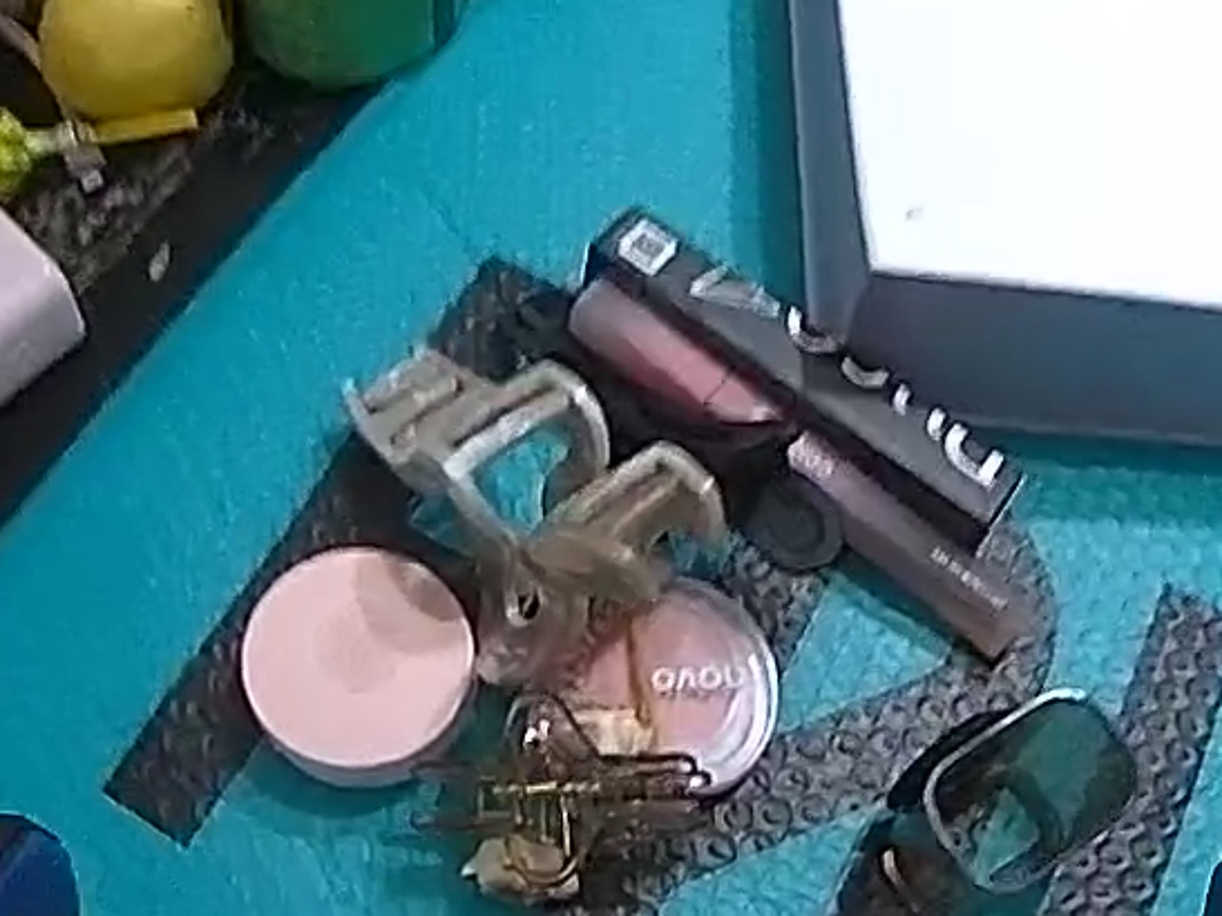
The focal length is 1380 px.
Q1. Suppose the lemon is rotated so it points at the pink round compact. Does it then point right or left in the camera's view?
A1. Right

Q2. Counting pixel columns from the left edge, does the lemon come after the middle column?
A2. No

Q3. A puck slides from the black tube box @ (x=814, y=385) horizontally toward the left border of the image. Will it go over the image's central vertical line?
A3. Yes

